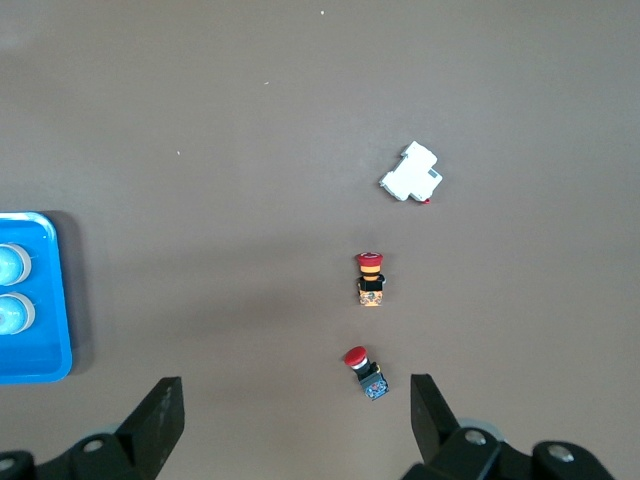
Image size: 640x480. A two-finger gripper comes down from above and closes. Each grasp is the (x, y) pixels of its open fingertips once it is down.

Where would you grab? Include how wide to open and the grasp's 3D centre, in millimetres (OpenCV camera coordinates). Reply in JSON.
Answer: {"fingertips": [[352, 378], [382, 359]], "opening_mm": 58, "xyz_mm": [71, 202, 613]}

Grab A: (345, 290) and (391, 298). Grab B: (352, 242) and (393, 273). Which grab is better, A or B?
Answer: A

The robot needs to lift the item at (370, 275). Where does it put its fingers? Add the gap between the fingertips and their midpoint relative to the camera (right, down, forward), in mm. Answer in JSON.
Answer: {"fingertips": [[352, 278], [389, 277]], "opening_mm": 57, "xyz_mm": [74, 55, 594]}

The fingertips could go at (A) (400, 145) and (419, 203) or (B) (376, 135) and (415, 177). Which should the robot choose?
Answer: A

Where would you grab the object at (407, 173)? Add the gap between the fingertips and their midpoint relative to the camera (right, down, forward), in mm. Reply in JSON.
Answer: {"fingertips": [[390, 160], [434, 195]], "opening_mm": 84, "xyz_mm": [134, -94, 574]}

